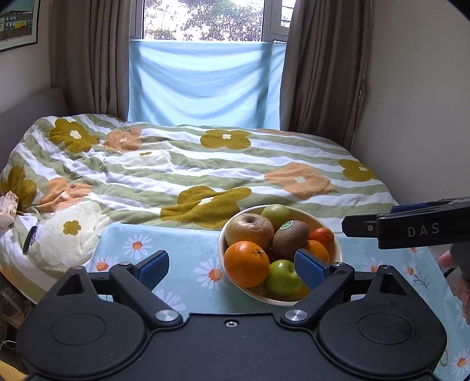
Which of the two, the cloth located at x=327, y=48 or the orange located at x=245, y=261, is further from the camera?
The cloth is the farther one.
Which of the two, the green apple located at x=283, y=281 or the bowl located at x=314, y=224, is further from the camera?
The bowl is the farther one.
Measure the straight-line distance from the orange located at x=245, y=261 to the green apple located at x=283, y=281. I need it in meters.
Best guess: 0.059 m.
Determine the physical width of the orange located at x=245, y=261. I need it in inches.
Just about 2.4 in.
